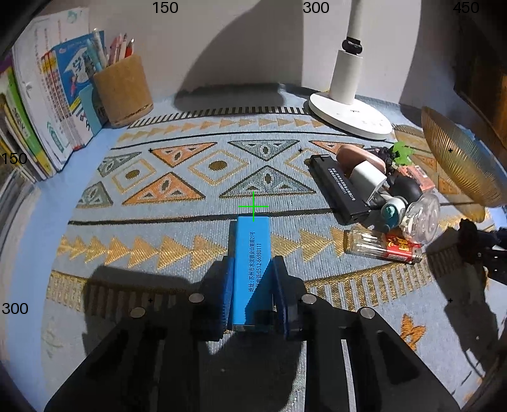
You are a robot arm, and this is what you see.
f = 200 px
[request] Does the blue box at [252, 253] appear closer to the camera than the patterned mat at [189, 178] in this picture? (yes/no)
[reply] Yes.
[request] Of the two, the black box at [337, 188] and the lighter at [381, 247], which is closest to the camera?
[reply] The lighter.
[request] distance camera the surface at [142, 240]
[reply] 13.9 cm.
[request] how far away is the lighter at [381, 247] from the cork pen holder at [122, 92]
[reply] 39.9 cm.
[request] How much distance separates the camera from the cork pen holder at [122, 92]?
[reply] 22.4 cm.
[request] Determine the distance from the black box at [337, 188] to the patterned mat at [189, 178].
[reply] 13.8 cm.
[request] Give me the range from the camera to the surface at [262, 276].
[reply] 11.0 cm.
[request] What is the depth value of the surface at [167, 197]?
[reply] 16.6 cm.
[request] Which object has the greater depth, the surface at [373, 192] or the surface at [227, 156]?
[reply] The surface at [227, 156].
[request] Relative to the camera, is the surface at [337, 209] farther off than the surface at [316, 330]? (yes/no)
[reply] Yes.
